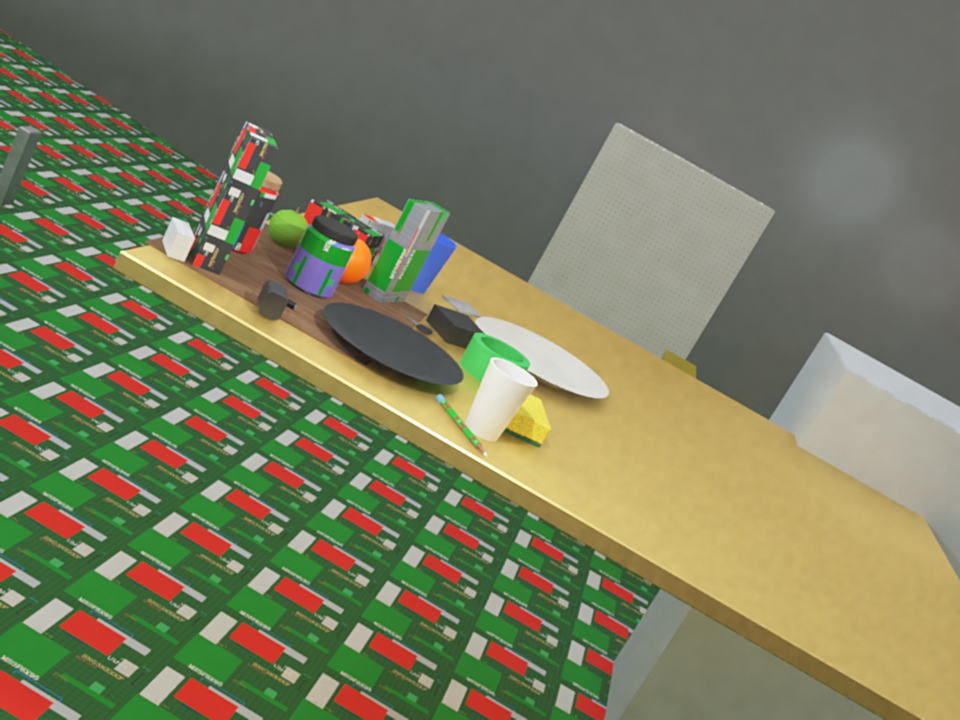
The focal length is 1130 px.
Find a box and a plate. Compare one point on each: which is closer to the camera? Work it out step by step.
Box: at (452, 326), depth ≈ 181.3 cm
Plate: at (546, 359), depth ≈ 202.3 cm
Compare the depths: 181.3 < 202.3
Closer to the camera: box
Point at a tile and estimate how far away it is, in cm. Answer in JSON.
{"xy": [462, 306], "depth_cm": 206.5}
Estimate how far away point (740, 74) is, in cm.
464.2
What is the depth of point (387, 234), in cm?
201.5
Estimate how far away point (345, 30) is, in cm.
539.5
